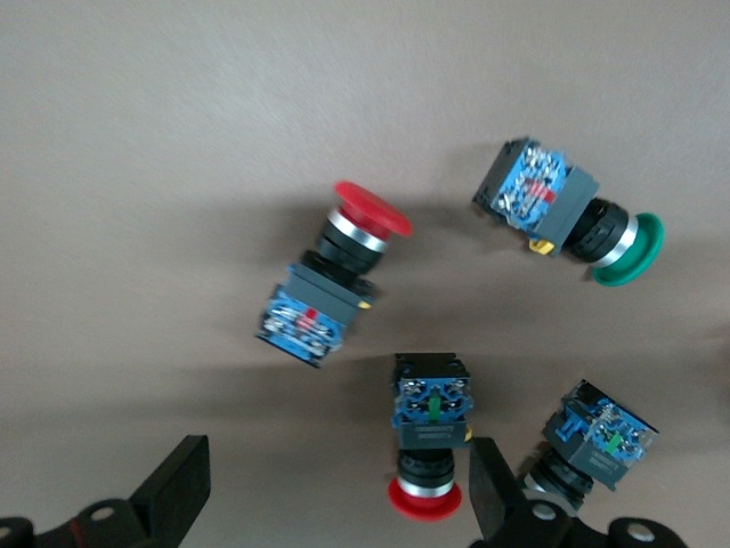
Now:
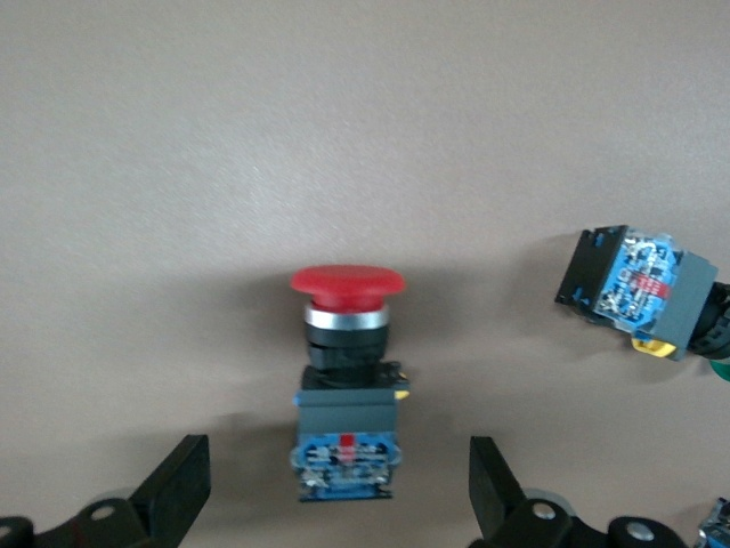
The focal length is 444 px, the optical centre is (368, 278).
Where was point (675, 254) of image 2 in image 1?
[566, 167]
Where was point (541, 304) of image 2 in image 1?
[460, 202]
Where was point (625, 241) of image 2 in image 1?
[525, 150]
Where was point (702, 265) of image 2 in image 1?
[586, 180]
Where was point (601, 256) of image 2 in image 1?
[508, 162]
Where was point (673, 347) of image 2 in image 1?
[552, 246]
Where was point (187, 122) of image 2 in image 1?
out of view
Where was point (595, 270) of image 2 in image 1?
[501, 173]
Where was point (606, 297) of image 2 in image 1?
[502, 196]
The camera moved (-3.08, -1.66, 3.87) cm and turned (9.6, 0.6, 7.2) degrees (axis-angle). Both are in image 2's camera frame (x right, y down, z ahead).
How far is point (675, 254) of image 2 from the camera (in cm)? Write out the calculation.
Match in image 1: (566, 167)
Lens distortion: small
With the camera's turn undone = (566, 167) rotated by (-9.6, -0.6, -7.2) degrees = (544, 221)
Disparity in x = 544 - 675 = -131 px
Pixels from centre = 544 - 368 = 176 px
Depth = (focal length · move right - pixels from centre · move ahead) / disparity = (444 · (-3.08) - 176 · 3.87) / (-131) = (-1367.52 - 681.12) / (-131) = -2048.64 / (-131) = 15.6 cm
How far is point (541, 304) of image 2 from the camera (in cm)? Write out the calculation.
Match in image 1: (460, 202)
Lens distortion: small
With the camera's turn undone = (460, 202) rotated by (-9.6, -0.6, -7.2) degrees = (448, 267)
Disparity in x = 448 - 541 = -93 px
Pixels from centre = 448 - 368 = 80 px
Depth = (focal length · move right - pixels from centre · move ahead) / disparity = (444 · (-3.08) - 80 · 3.87) / (-93) = (-1367.52 - 309.6) / (-93) = -1677.12 / (-93) = 18.0 cm
